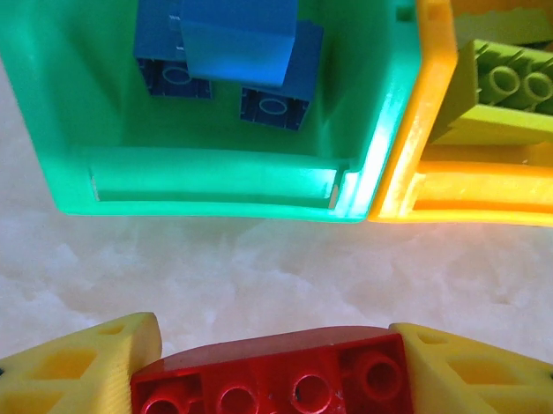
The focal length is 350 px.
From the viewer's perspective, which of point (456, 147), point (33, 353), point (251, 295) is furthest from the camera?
point (456, 147)

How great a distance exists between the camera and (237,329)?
15.4 centimetres

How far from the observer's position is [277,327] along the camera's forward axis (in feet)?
0.52

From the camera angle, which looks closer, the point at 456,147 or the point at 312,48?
the point at 312,48

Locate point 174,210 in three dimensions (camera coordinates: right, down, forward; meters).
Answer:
(-0.040, 0.001, 0.135)

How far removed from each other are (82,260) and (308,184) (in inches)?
4.15

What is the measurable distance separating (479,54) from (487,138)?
0.05m

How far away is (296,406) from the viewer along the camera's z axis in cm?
6.7

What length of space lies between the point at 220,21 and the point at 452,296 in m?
0.16

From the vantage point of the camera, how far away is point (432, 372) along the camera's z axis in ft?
0.22

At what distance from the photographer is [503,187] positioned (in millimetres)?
143

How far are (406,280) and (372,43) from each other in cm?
11.0

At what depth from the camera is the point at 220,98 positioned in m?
0.18

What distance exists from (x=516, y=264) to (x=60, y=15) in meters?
0.23

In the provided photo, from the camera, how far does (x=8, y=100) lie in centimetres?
16.3

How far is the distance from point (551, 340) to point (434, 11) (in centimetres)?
17.0

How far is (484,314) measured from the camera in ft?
0.57

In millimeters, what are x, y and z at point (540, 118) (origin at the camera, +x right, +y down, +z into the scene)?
(110, -37, 144)

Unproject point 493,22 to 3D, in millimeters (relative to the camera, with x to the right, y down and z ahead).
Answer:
(106, -91, 171)

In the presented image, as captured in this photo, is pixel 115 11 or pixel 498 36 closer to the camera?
pixel 115 11

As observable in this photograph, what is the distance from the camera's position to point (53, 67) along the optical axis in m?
0.10

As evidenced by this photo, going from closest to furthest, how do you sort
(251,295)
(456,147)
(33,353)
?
(33,353)
(251,295)
(456,147)
